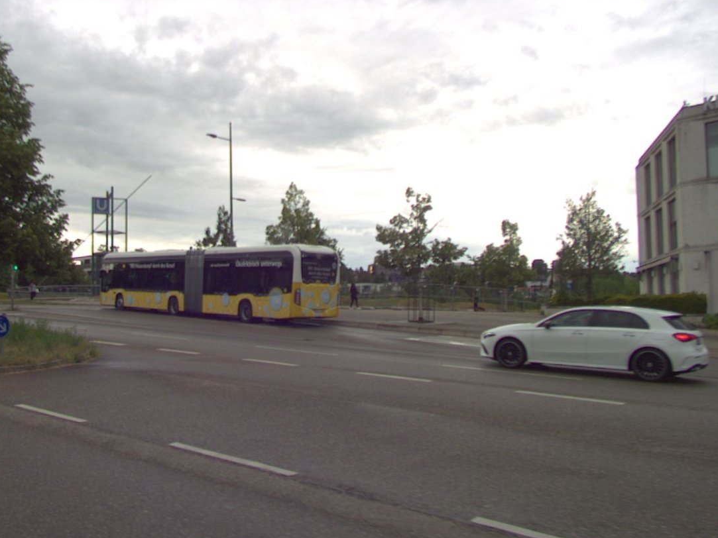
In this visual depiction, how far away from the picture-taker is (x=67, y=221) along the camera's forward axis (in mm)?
15455

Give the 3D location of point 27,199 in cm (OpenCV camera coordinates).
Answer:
(-763, -158, 1427)

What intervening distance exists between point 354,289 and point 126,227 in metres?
35.6

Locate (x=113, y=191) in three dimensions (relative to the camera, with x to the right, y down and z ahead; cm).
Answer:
(-2542, -778, 6545)

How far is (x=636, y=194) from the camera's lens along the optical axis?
60.0 meters

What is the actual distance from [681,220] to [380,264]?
2573 cm

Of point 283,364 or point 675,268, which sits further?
point 675,268

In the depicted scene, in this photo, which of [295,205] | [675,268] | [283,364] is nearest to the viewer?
[283,364]

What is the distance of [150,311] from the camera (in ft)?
113

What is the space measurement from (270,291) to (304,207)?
7.84 meters

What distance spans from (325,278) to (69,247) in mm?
13856

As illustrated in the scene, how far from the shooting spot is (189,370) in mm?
12152

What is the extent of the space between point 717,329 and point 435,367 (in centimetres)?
525

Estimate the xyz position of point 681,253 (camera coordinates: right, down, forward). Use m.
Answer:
(19.96, -0.95, 45.76)

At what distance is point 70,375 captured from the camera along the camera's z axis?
35.5 feet

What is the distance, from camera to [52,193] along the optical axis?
47.7 ft

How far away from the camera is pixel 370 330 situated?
27289mm

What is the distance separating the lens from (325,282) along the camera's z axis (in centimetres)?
2771

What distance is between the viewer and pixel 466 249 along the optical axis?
2932 centimetres

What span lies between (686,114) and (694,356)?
36.2 metres

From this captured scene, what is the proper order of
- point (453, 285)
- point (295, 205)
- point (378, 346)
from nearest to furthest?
point (378, 346) < point (295, 205) < point (453, 285)

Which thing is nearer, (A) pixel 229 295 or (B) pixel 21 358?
(B) pixel 21 358

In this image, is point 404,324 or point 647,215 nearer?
point 404,324
